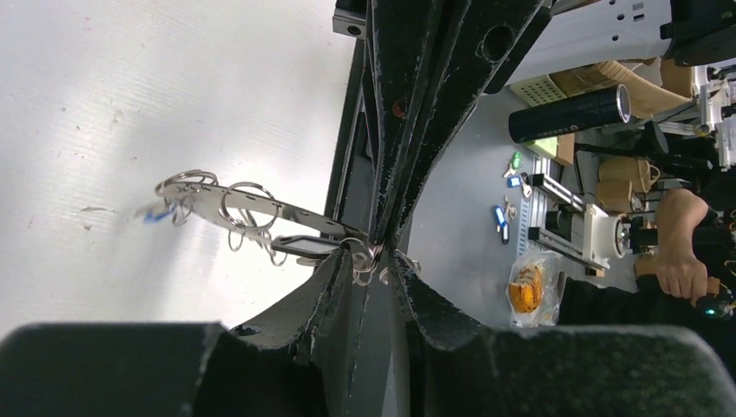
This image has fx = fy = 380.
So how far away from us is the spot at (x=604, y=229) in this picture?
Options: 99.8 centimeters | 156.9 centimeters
99.8 centimeters
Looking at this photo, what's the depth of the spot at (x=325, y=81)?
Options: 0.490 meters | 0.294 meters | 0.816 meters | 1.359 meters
0.490 meters
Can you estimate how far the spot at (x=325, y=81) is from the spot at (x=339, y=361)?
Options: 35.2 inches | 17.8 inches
17.8 inches
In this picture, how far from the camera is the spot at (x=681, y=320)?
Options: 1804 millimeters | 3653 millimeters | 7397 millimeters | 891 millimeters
891 millimeters
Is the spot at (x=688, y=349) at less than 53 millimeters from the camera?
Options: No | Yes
Yes
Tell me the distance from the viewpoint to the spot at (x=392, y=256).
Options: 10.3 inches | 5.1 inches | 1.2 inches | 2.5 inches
5.1 inches
